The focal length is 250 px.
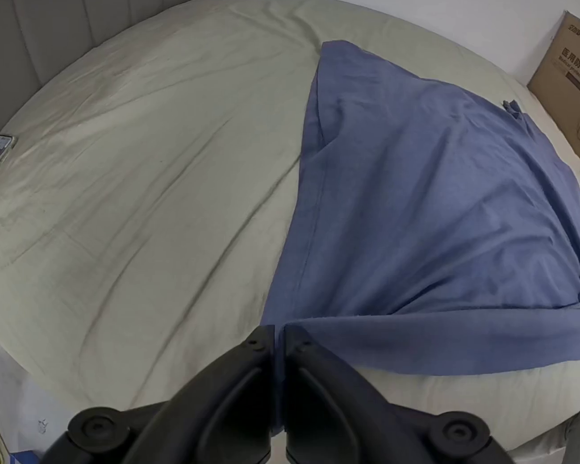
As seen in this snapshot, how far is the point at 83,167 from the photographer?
0.185m

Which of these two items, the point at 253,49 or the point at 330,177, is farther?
the point at 253,49

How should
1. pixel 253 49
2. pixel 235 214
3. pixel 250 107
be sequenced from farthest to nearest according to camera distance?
1. pixel 253 49
2. pixel 250 107
3. pixel 235 214

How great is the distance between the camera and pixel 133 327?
13.3 centimetres

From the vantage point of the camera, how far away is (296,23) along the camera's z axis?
0.421 metres

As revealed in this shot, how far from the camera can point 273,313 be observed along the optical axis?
5.88 inches

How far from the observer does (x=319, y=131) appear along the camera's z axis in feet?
0.773

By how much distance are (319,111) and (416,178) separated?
0.123 metres

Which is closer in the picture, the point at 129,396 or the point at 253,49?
the point at 129,396

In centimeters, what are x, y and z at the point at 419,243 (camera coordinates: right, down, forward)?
(10.1, 1.0, 18.2)

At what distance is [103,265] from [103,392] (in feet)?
0.286

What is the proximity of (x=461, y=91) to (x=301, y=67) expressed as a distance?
0.290m

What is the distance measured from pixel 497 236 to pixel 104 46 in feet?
2.357

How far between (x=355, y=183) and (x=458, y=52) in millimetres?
846

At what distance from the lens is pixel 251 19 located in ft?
1.360

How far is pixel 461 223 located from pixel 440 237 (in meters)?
0.033

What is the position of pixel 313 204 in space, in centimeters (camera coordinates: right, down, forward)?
(1.8, -2.1, 19.3)

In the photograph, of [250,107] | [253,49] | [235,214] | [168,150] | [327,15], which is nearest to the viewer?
[235,214]

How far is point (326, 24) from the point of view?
444 mm

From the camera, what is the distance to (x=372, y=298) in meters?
0.159

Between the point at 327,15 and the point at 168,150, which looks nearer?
the point at 168,150

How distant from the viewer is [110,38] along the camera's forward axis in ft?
1.216

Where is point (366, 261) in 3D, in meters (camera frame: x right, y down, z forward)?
(0.054, 0.021, 0.173)
